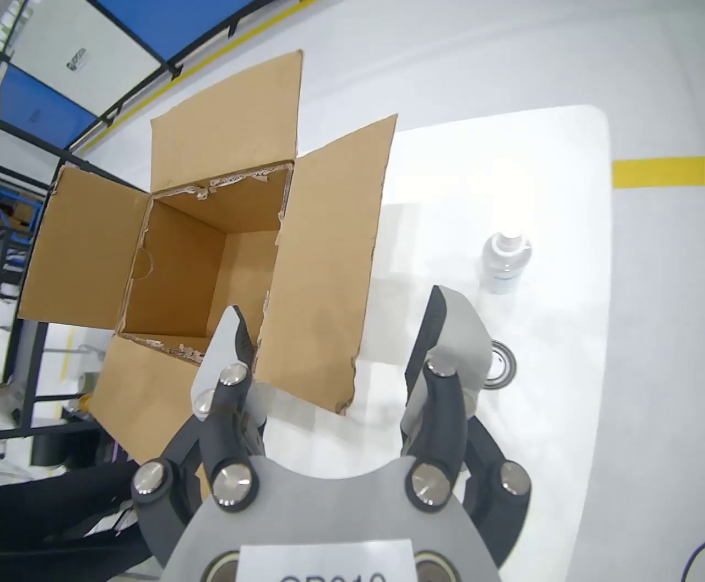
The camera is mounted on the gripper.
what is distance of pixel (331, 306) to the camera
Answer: 208mm
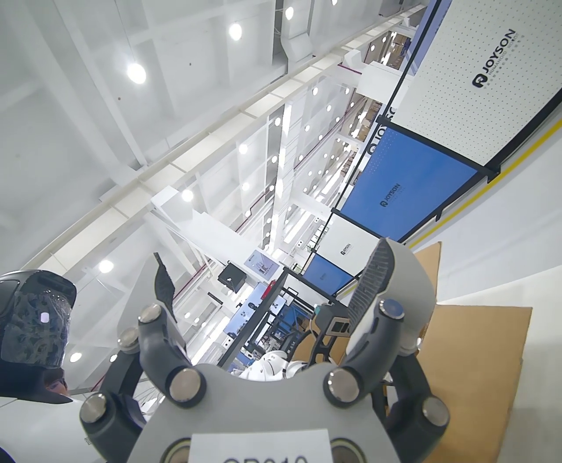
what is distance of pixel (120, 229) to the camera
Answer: 3662mm
